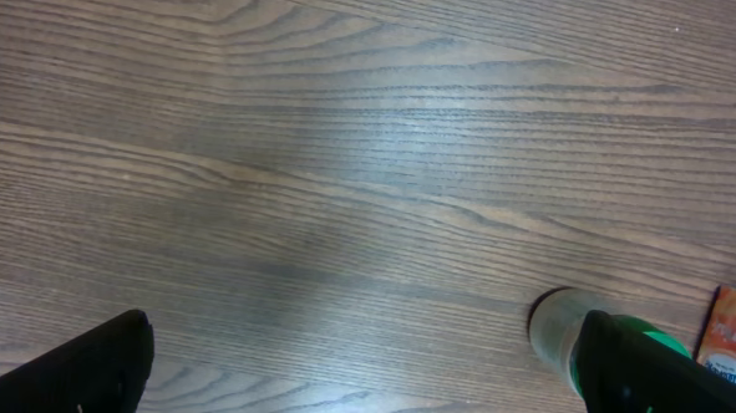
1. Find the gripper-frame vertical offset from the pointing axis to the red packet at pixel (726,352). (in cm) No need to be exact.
Down 18 centimetres.
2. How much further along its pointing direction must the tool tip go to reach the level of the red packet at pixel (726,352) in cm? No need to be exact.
About 16 centimetres.
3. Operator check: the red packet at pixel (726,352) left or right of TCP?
Right.
